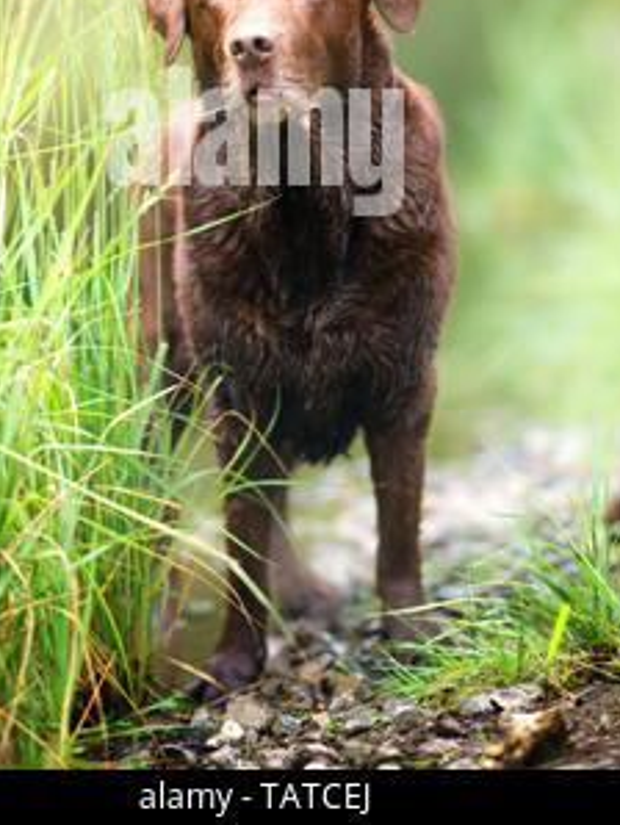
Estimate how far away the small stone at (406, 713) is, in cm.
346.7
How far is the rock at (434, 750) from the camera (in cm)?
318.7
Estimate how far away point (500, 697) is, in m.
3.348
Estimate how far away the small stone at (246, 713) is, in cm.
360.9
